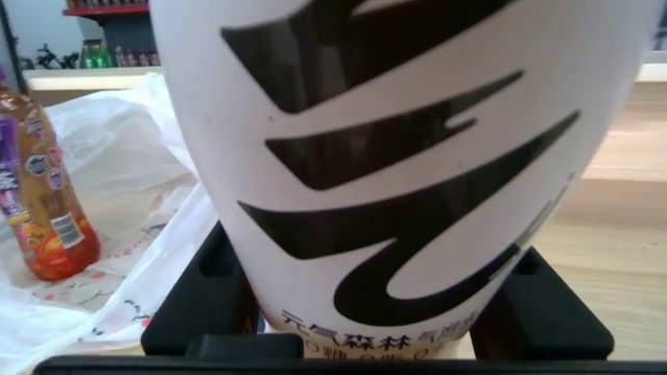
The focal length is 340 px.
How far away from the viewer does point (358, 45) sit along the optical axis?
0.038 meters

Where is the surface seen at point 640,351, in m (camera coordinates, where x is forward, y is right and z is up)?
(0.264, 0.236, -0.126)

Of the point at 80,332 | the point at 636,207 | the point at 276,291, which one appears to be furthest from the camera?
the point at 636,207

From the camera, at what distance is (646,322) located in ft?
0.938

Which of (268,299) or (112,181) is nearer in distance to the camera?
(268,299)

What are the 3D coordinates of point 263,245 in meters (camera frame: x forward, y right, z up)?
(0.060, -0.012, -0.010)

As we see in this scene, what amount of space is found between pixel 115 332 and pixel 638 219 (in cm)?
55.6

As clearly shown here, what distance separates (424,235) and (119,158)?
0.501 m

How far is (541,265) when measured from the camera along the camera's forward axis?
8.3 centimetres

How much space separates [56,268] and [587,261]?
0.554 meters

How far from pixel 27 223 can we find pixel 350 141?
16.78 inches

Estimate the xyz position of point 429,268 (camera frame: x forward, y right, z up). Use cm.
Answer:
(5.8, 1.6, -1.4)

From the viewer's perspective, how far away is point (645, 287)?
31.9cm

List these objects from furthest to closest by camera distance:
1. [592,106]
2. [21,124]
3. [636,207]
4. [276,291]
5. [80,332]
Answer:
[636,207], [21,124], [80,332], [276,291], [592,106]

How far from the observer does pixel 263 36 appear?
0.040 m

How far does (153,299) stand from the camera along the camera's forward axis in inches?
10.76

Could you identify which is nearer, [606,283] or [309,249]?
[309,249]

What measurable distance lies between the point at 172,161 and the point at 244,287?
1.516 ft

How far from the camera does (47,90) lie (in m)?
0.550

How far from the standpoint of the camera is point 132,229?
0.451 meters

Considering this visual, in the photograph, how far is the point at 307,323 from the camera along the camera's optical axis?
72 mm

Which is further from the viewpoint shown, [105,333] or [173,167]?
[173,167]

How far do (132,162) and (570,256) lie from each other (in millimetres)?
546
